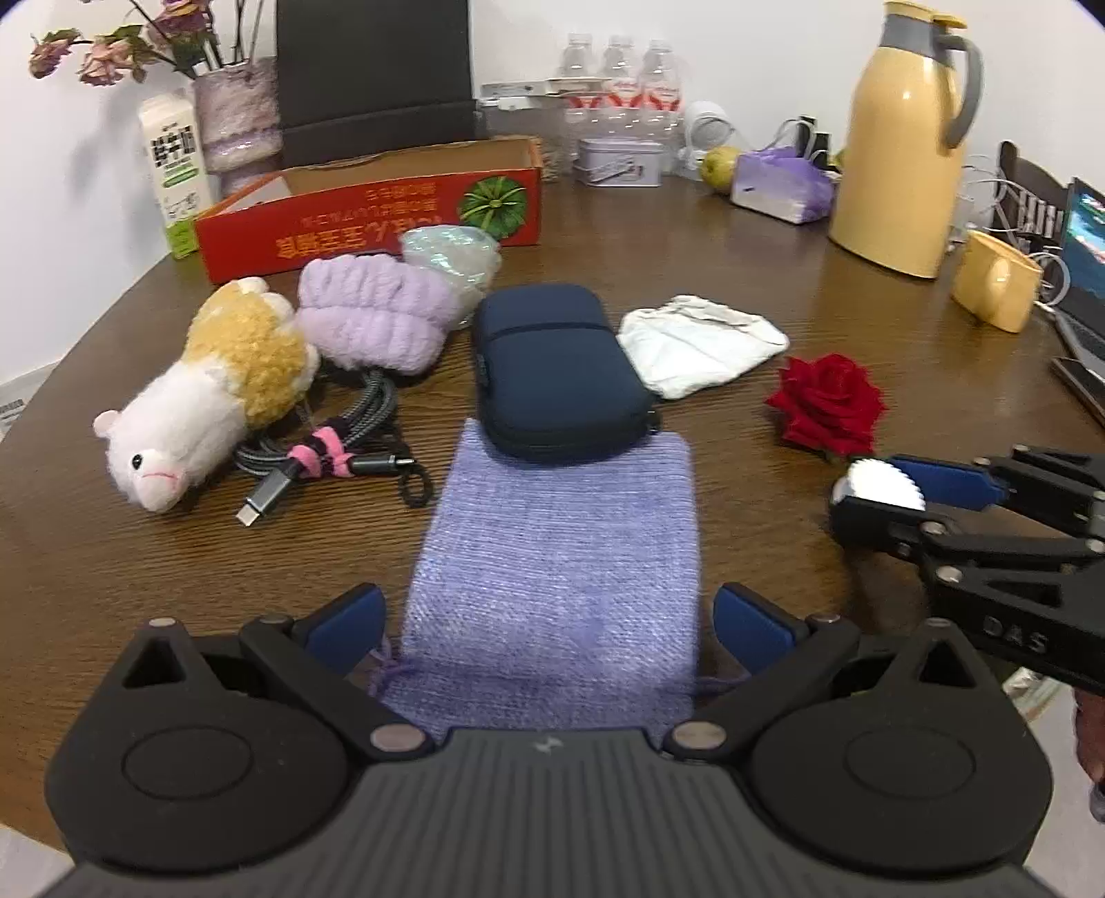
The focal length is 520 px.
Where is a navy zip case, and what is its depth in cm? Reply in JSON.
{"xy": [559, 366], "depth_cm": 22.1}
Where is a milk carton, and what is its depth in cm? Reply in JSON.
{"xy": [172, 173], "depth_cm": 43.9}
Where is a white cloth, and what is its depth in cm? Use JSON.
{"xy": [698, 342], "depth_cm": 27.3}
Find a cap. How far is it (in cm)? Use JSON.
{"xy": [878, 484], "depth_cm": 18.1}
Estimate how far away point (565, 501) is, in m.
0.198
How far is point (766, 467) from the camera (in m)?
0.216
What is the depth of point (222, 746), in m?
0.048
